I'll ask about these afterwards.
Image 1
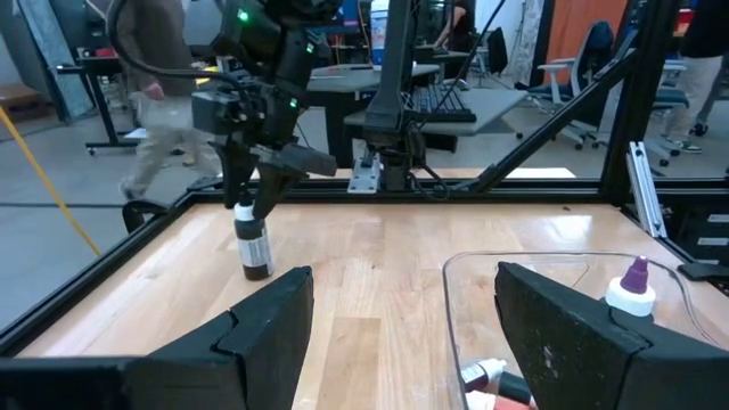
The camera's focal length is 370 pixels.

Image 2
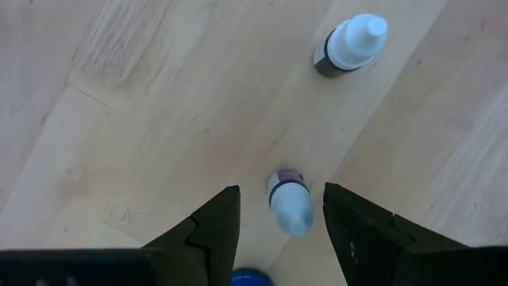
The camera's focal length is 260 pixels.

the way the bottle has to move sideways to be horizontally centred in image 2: left.
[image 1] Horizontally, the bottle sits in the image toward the left.
